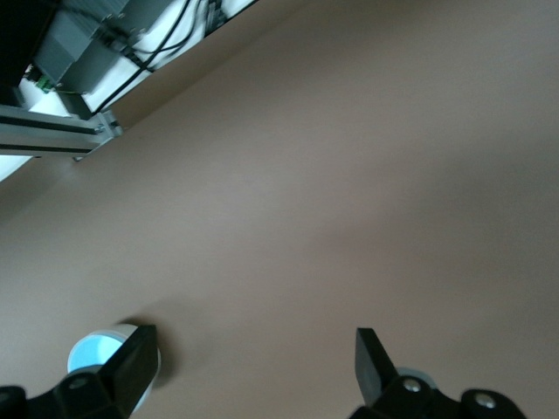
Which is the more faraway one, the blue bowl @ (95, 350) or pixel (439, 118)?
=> the blue bowl @ (95, 350)
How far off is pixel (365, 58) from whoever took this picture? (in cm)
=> ~40.1cm
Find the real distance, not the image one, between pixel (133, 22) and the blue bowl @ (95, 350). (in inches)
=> ~17.4in
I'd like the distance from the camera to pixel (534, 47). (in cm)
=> ~36.9cm
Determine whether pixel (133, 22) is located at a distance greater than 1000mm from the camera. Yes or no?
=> no
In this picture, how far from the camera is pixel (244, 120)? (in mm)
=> ~437mm
